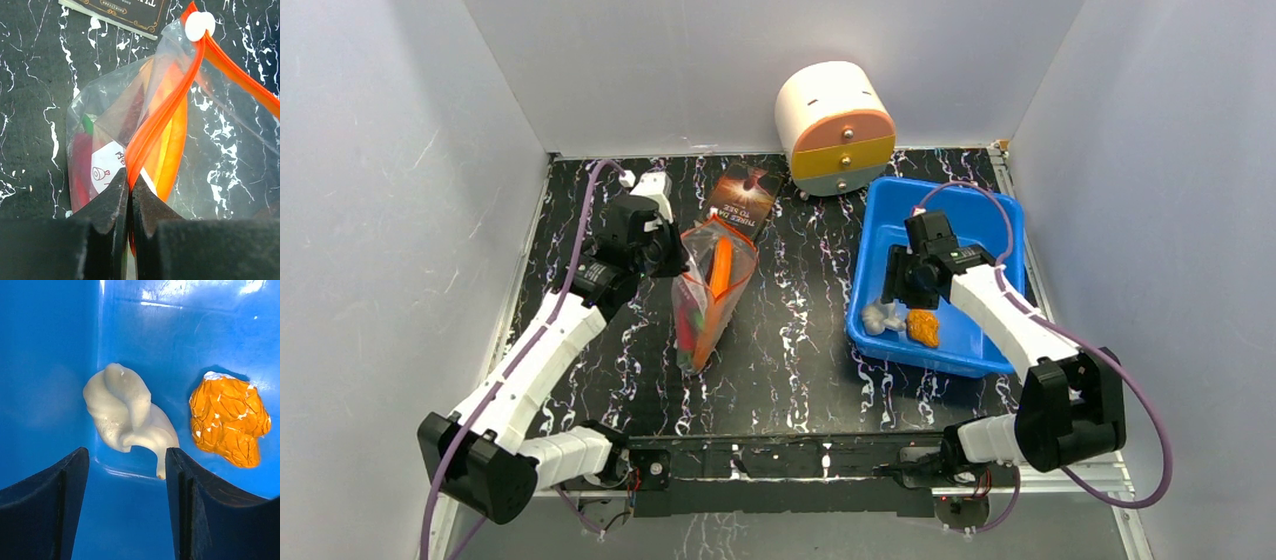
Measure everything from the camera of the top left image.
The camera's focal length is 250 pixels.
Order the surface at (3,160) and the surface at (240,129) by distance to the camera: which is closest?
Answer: The surface at (3,160).
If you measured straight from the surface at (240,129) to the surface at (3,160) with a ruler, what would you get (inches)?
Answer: 13.6 inches.
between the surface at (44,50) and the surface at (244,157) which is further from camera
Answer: The surface at (244,157).
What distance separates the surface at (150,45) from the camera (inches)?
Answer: 14.6 inches.
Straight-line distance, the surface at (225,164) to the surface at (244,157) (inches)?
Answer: 1.4 inches.
